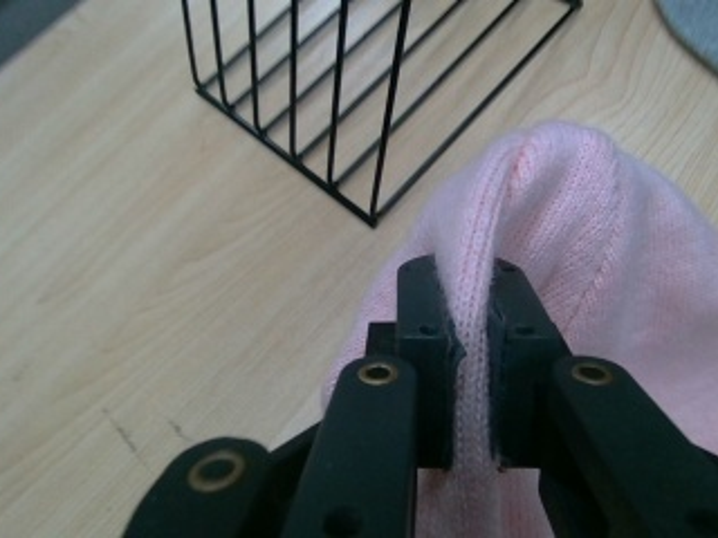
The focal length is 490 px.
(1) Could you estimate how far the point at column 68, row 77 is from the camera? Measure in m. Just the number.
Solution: 0.356
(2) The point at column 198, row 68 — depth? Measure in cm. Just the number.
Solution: 33.1
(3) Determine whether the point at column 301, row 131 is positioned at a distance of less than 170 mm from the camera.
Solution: Nope
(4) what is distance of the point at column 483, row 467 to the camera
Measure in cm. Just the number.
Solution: 8.1
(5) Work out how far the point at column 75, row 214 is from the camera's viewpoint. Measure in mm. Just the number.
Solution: 307
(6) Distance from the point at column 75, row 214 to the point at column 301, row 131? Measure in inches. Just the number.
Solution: 5.7
